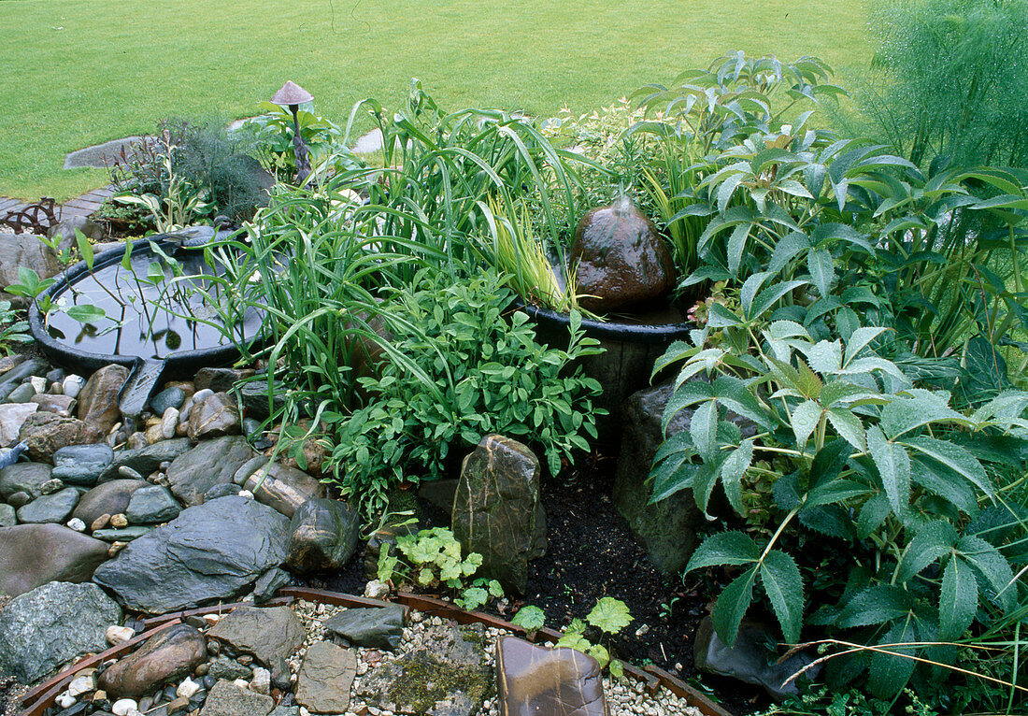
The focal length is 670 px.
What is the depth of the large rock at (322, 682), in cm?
183.7
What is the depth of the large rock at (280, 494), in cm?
239.8
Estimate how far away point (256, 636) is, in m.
1.923
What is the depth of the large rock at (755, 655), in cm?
182.4
